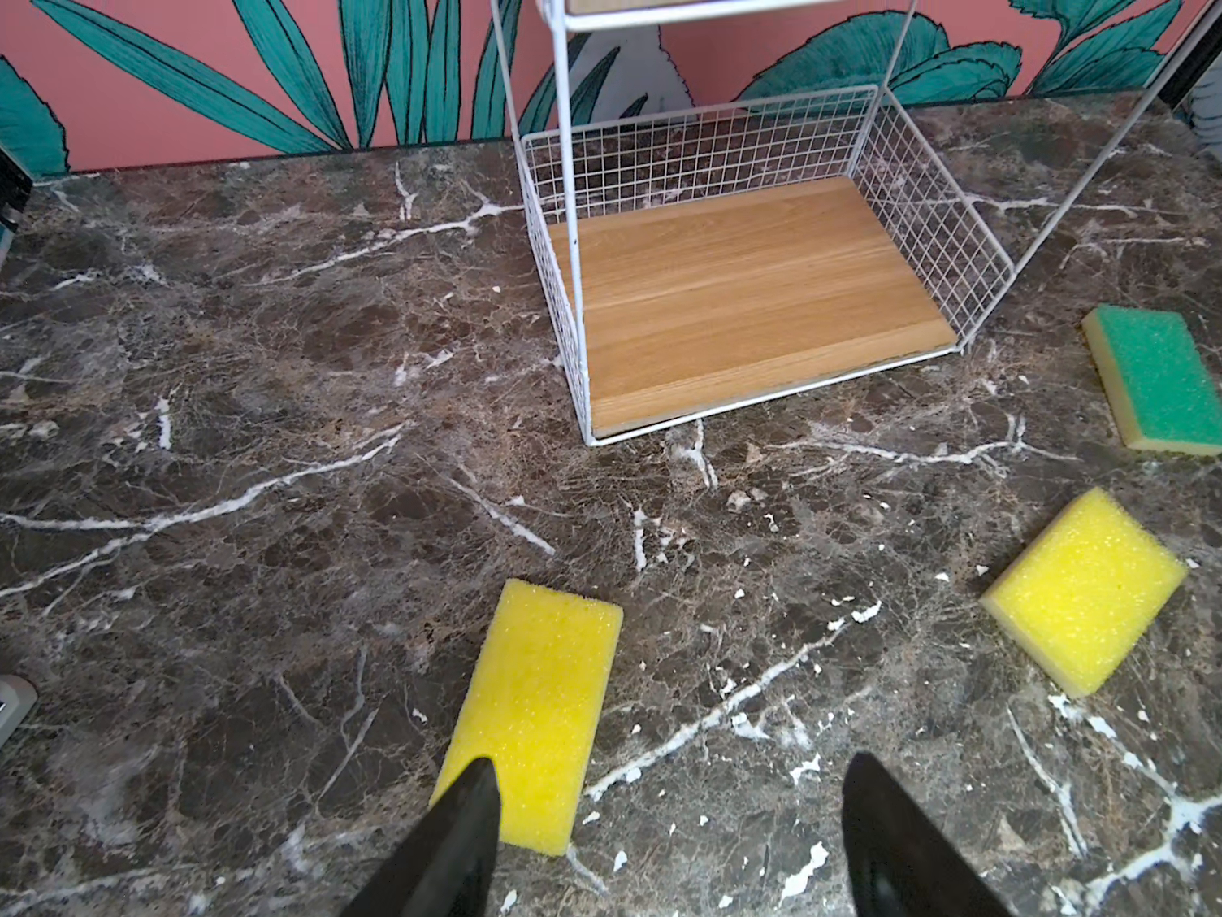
Q1. real length of the light green sponge? Give it in meters. Number only.
A1. 0.119

Q2. the light green sponge how wide
Give it in meters. Number only.
A2. 0.079

Q3. Please report the distance between the lens and the light green sponge. Give it in meters. Number only.
A3. 0.412

